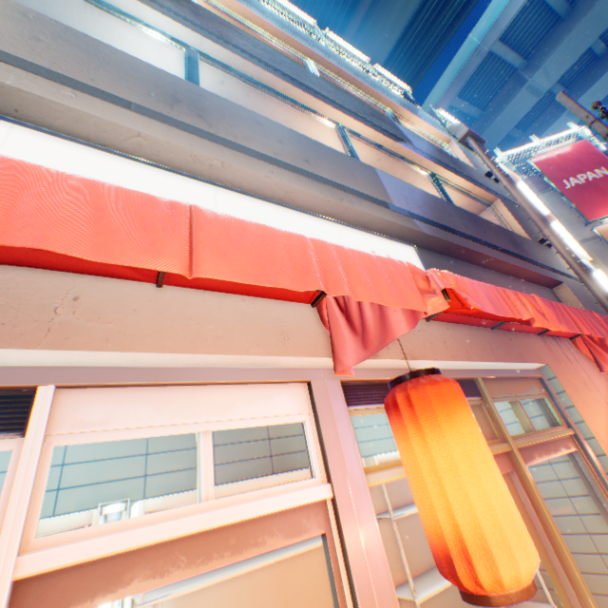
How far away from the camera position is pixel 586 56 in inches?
864

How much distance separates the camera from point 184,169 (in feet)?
10.0

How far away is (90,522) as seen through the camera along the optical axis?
2.18 m

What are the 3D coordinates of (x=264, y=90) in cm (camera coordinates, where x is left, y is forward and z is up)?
(67, 520, 364)

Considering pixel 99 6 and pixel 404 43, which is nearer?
pixel 99 6

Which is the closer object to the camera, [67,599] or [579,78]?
[67,599]

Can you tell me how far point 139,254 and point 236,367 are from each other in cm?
129

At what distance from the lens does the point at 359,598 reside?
166 cm

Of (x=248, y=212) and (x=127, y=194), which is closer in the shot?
(x=127, y=194)

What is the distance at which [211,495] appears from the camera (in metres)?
1.67

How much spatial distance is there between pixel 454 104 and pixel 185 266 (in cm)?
2899

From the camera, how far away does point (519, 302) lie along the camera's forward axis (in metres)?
2.16

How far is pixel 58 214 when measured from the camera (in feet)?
2.73

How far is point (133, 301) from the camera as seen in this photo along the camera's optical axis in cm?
182

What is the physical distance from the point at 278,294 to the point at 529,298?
6.44ft

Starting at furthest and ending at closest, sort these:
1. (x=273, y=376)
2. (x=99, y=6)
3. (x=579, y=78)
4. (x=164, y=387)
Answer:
(x=579, y=78) > (x=99, y=6) > (x=273, y=376) > (x=164, y=387)

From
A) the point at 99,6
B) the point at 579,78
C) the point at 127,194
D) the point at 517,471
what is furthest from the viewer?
the point at 579,78

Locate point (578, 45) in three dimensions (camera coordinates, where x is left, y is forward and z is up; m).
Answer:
(-17.71, 19.64, 16.73)

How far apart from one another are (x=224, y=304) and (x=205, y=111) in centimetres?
257

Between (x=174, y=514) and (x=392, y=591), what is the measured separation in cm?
134

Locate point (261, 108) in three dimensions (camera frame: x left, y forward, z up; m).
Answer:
(0.77, 5.50, 3.53)

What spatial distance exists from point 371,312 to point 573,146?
18924mm

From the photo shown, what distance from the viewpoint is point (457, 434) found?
150cm
